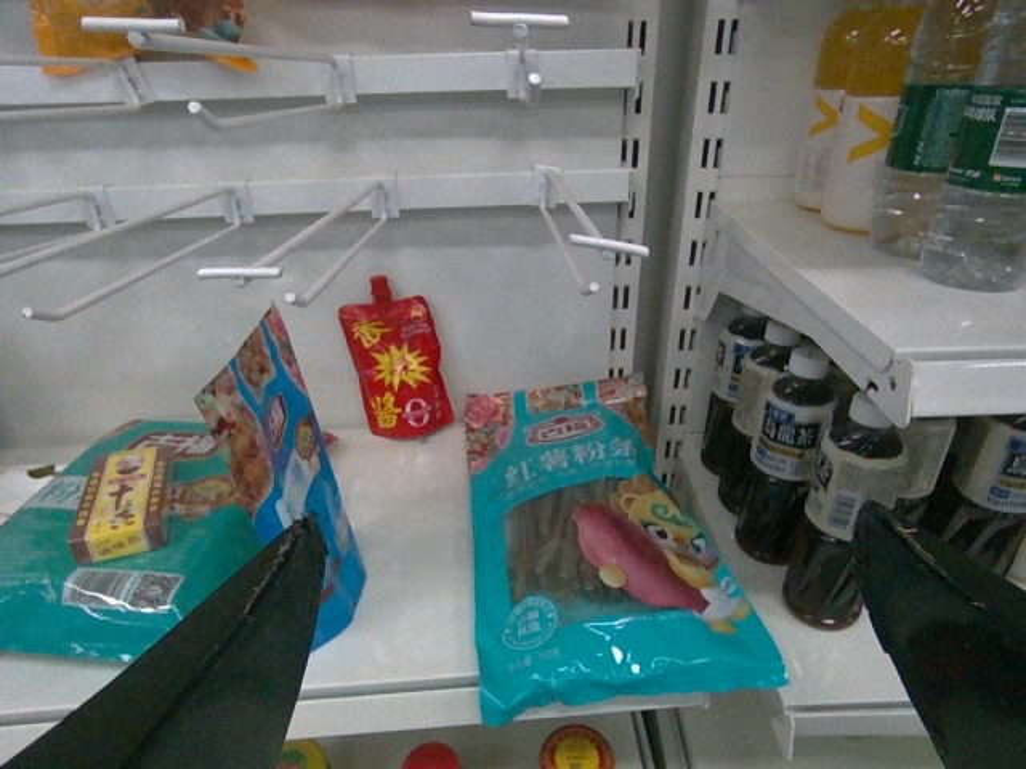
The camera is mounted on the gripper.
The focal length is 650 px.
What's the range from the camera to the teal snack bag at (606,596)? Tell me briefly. The teal snack bag at (606,596) has a depth from the camera of 45.6 centimeters.
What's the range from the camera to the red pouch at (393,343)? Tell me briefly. The red pouch at (393,343) has a depth from the camera of 67.4 centimeters.
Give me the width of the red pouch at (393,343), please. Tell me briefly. Edge to edge, the red pouch at (393,343) spans 9.1 centimeters.
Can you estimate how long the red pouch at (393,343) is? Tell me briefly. The overall length of the red pouch at (393,343) works out to 17.8 centimeters.
